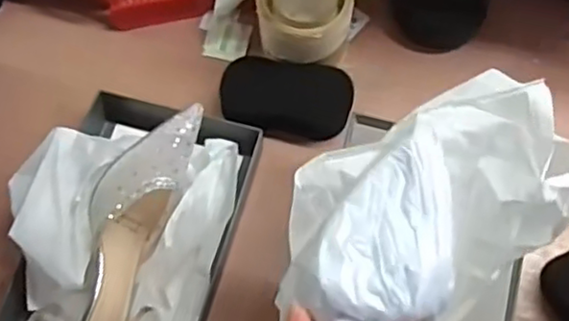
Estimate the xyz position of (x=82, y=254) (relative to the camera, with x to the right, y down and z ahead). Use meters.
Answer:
(-0.164, 0.077, 0.536)

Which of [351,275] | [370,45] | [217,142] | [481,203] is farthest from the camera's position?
[370,45]

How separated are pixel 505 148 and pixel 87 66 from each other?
1.579 ft

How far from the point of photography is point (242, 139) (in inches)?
23.86

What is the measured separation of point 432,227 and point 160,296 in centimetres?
28.5

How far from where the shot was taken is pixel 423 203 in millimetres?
347

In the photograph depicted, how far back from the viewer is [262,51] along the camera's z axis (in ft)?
2.234

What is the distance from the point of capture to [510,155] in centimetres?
43.1

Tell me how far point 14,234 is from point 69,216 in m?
0.043

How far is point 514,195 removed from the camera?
39.1 centimetres

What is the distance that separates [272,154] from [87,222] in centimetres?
18.3

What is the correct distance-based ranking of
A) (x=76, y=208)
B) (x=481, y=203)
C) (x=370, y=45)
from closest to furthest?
(x=481, y=203) → (x=76, y=208) → (x=370, y=45)

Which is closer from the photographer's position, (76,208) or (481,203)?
(481,203)

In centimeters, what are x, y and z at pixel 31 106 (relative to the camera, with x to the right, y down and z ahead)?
(-26.2, -5.5, 69.3)

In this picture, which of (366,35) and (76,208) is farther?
(366,35)

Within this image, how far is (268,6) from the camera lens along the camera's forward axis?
609mm

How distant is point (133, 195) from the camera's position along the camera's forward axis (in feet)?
1.731

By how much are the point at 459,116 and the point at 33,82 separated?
0.459m

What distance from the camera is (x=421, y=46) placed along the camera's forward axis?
67.5 centimetres

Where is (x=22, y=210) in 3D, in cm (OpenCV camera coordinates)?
(-21.0, 4.1, 53.3)

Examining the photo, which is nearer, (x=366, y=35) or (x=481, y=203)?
(x=481, y=203)

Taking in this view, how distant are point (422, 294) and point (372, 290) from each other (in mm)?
25

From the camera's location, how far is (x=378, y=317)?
32.5cm
